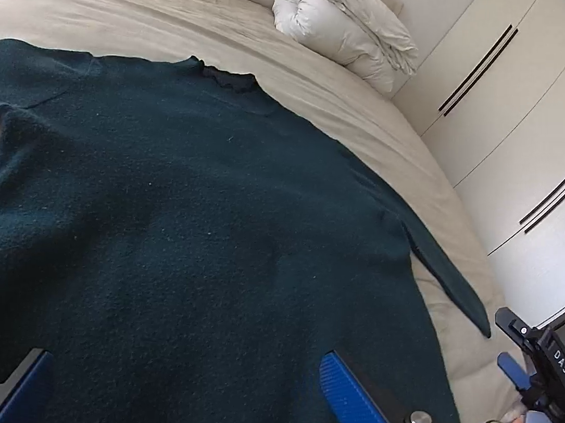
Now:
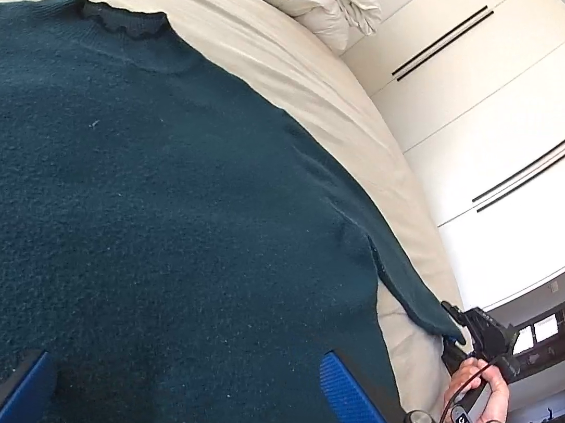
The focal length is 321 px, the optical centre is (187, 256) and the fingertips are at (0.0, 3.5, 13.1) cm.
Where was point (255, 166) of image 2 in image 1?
[320, 172]
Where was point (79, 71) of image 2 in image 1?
[213, 109]
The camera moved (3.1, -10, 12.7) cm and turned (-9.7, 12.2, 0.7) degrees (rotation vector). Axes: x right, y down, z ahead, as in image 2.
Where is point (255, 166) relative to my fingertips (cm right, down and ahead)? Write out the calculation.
Same point in image 1: (320, 172)
Lens distortion: too large to triangulate
Estimated depth ≈ 26.1 cm
Right of the camera ≈ 5.8 cm
Down from the camera ≈ -7.6 cm
Offset = (right, down, depth) − fingertips = (5.8, -7.6, 26.1) − (0.0, 3.5, 13.1) = (5.8, -11.1, 13.0) cm
Is that point where the fingertips would close? no
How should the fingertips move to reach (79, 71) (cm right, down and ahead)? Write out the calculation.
Same point in image 1: (213, 109)
Lens distortion: too large to triangulate
Estimated depth ≈ 18.4 cm
Right of the camera ≈ -7.4 cm
Down from the camera ≈ -12.7 cm
Offset = (right, down, depth) − fingertips = (-7.4, -12.7, 18.4) − (0.0, 3.5, 13.1) = (-7.4, -16.2, 5.3) cm
Is that point where the fingertips would close? no
